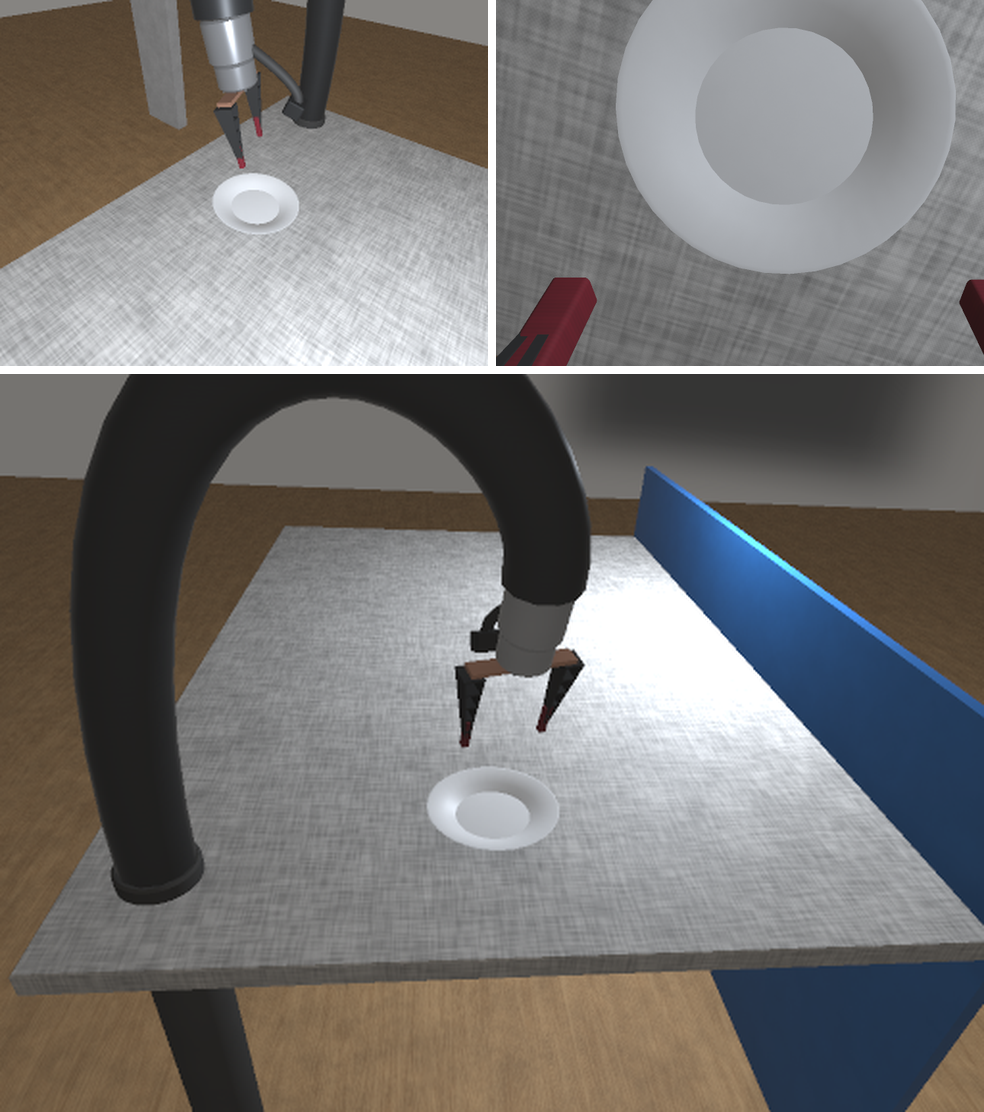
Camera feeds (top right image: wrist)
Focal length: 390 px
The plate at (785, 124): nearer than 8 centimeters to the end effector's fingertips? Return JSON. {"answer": false}
